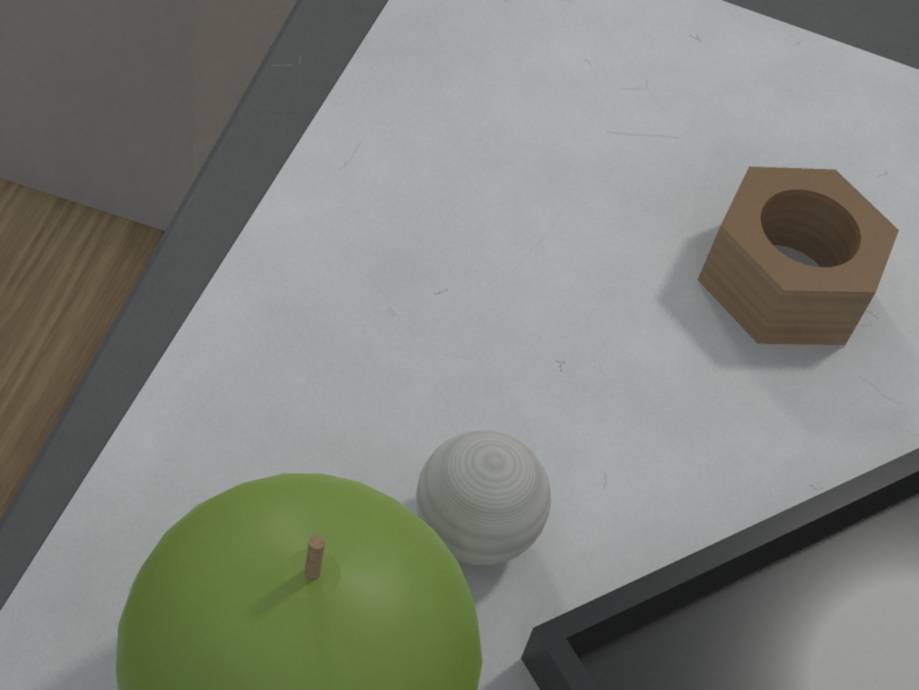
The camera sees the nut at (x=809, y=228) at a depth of 37.3 cm.
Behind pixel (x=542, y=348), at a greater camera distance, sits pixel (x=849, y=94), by 7.0 cm.
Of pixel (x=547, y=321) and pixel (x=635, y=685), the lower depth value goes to pixel (x=635, y=685).
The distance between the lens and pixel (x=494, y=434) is 30.2 cm.
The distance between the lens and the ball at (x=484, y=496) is 29.2 cm.
